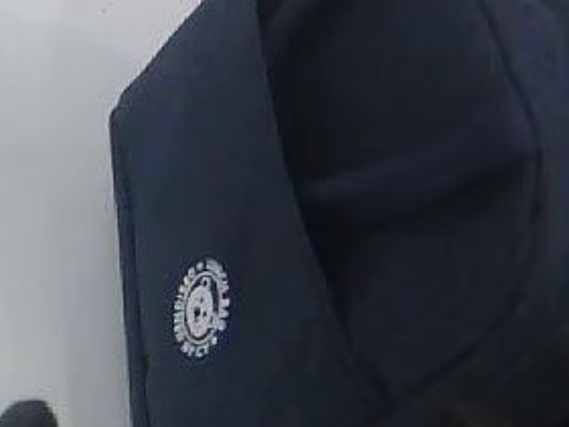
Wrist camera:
- the point at [75, 57] or the point at [489, 326] in front: the point at [489, 326]
- the point at [67, 292] behind the point at [430, 359] (depth): 186 mm
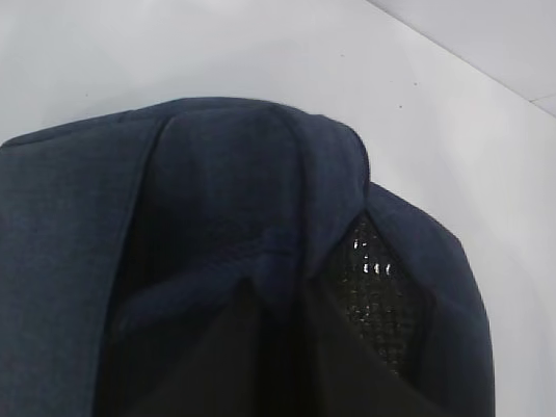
- the point at [282, 309] or the point at [418, 77] in front: the point at [282, 309]
- the point at [140, 33] behind the point at [302, 329] (depth): 219 mm
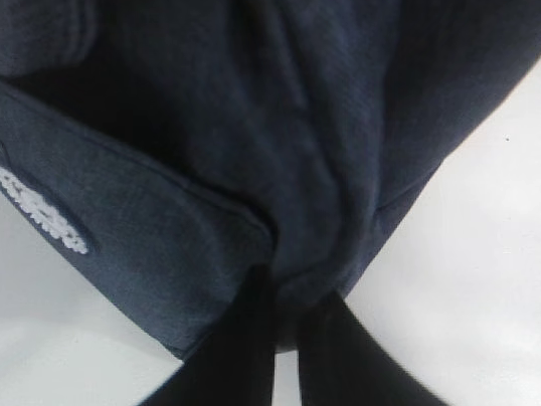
- the point at [322, 297] or the point at [441, 383] in front: the point at [322, 297]
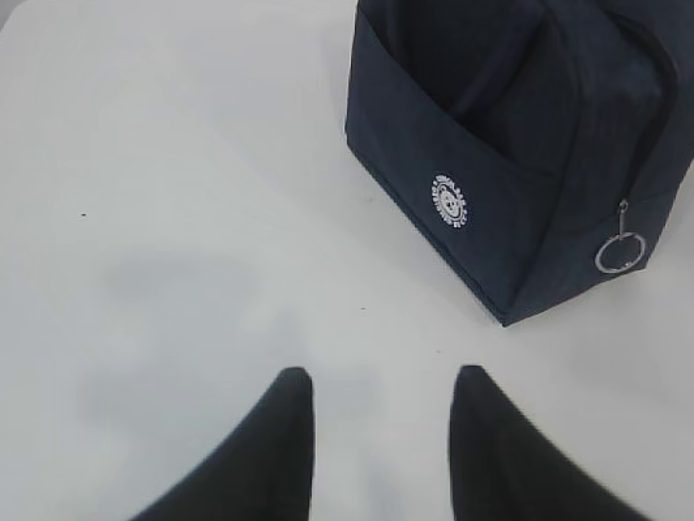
- the point at [465, 20] or the point at [7, 154] in front: the point at [465, 20]
